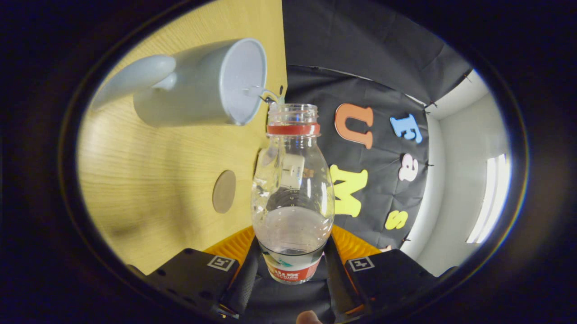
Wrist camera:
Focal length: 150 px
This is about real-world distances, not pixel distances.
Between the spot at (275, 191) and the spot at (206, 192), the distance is 21.3 centimeters.
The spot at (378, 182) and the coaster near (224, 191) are 98.8 centimeters apart.
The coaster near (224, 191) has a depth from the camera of 29.9 centimeters.
